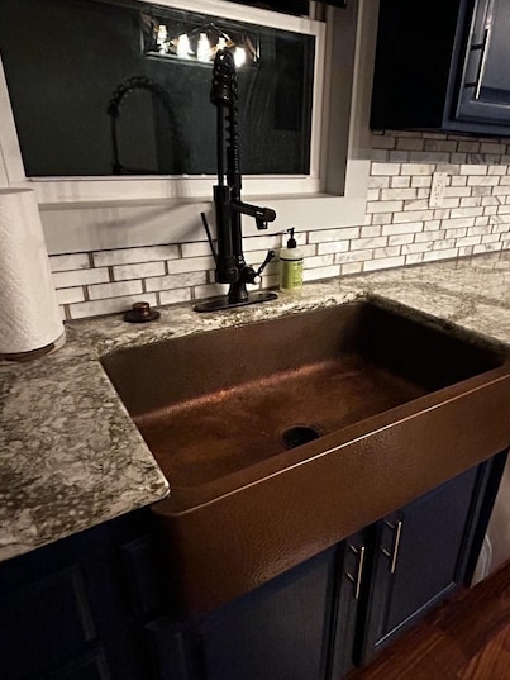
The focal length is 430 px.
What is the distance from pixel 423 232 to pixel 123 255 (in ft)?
3.72

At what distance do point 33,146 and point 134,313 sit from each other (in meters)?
0.45

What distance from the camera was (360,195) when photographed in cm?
139

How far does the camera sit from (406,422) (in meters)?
0.77

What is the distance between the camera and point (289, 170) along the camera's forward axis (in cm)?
139

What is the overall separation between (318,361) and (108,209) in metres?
0.72

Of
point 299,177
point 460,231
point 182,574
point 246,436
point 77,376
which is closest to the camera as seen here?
point 182,574

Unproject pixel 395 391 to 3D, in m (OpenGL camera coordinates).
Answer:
(0.42, -0.15, -1.23)

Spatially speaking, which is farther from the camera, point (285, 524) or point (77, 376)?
point (77, 376)

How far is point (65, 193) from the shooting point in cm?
112

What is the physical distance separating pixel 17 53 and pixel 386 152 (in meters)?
1.05

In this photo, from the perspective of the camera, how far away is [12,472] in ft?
2.06

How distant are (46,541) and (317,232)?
1133mm

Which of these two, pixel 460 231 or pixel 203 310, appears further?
pixel 460 231

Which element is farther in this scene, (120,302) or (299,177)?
(299,177)

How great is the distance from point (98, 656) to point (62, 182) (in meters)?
1.00

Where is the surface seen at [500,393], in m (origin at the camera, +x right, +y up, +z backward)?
(0.57, -0.12, -0.94)

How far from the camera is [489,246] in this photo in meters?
1.88

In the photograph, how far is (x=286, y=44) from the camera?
49.9 inches

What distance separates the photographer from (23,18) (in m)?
0.99

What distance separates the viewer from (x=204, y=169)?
1.26 meters

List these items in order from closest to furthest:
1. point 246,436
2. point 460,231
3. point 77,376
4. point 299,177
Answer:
1. point 77,376
2. point 246,436
3. point 299,177
4. point 460,231

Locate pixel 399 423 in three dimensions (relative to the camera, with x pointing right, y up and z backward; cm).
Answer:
(27, -15, -76)
